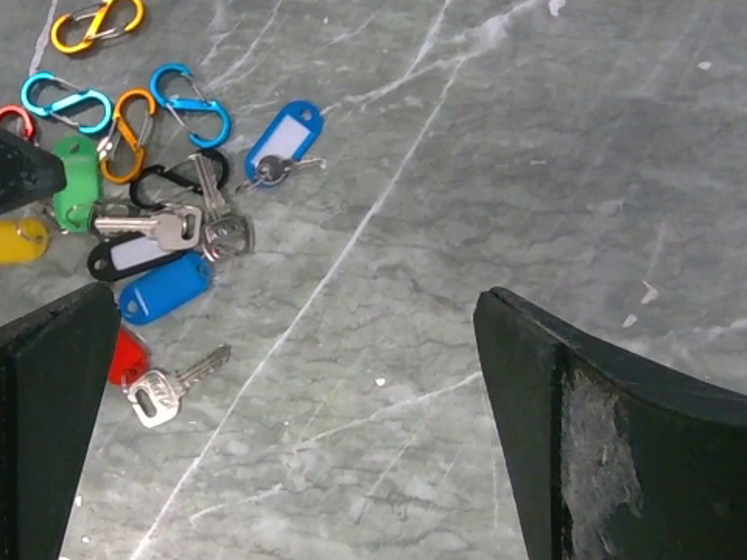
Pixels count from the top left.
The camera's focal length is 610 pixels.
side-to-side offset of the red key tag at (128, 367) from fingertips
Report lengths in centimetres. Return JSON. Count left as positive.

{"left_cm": 8.8}

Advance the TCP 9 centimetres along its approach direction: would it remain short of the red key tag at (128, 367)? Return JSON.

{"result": false}

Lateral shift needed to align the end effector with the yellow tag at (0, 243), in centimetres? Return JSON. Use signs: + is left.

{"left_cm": 15.7}

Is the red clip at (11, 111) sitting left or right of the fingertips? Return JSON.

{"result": "left"}

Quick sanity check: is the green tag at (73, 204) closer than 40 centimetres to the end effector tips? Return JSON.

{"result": true}

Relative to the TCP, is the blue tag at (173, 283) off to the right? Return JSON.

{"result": false}

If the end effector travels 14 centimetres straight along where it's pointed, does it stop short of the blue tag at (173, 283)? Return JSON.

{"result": false}

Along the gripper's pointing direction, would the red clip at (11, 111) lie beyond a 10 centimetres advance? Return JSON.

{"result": true}

